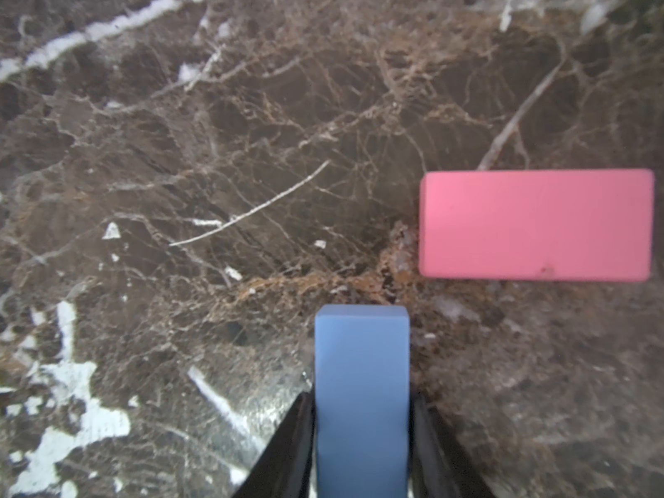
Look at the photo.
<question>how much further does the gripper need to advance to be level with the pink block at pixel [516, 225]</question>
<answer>Roughly 1.1 centimetres.</answer>
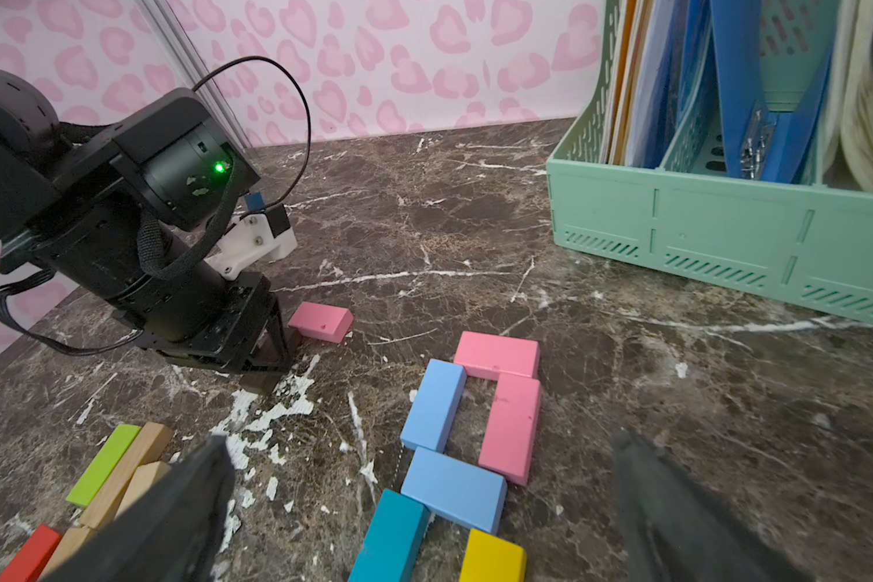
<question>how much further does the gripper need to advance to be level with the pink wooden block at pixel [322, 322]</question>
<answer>Roughly 23.8 centimetres.</answer>
